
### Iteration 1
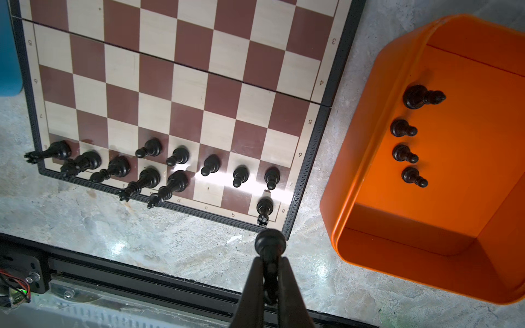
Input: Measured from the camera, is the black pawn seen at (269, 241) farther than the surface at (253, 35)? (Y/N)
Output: N
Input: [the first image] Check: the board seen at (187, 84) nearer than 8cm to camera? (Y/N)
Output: N

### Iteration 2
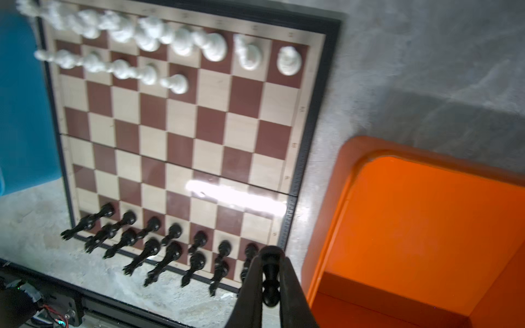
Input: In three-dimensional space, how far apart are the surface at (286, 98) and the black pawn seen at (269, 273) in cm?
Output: 12.8cm
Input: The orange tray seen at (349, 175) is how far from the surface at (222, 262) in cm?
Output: 17.8cm
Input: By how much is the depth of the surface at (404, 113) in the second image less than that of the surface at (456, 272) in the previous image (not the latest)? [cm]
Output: 3.0cm

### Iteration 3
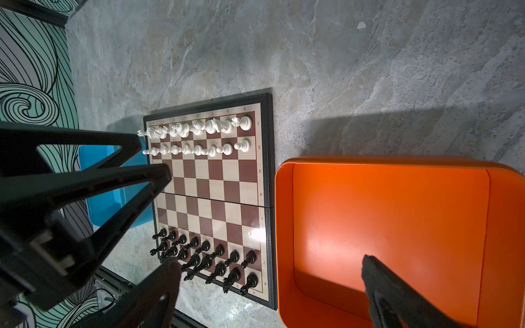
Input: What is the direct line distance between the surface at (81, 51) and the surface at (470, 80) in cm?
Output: 81.5cm
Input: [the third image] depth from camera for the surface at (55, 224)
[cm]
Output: 9.4cm
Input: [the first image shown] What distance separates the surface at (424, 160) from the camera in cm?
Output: 18.9cm
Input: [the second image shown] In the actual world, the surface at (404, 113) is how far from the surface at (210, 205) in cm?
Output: 20.6cm
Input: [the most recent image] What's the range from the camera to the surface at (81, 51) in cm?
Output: 51.5cm
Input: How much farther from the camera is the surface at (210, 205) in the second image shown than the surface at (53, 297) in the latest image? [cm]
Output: 10.8cm
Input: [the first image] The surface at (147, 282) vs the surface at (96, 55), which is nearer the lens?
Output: the surface at (96, 55)
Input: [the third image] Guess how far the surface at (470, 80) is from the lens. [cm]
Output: 16.3cm
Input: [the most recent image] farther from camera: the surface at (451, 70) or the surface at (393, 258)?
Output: the surface at (393, 258)
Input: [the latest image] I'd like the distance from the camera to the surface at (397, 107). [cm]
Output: 18.9cm
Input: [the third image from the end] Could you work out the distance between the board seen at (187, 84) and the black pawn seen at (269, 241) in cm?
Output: 14.7cm
